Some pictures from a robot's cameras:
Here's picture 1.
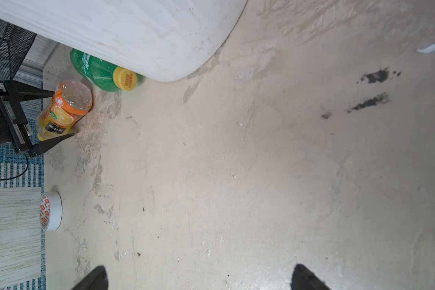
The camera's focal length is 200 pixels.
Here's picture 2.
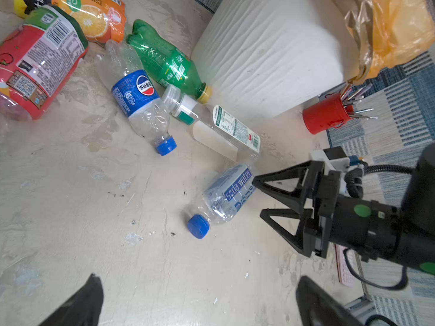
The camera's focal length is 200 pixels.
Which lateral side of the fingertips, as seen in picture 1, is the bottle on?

left

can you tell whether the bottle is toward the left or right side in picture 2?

left

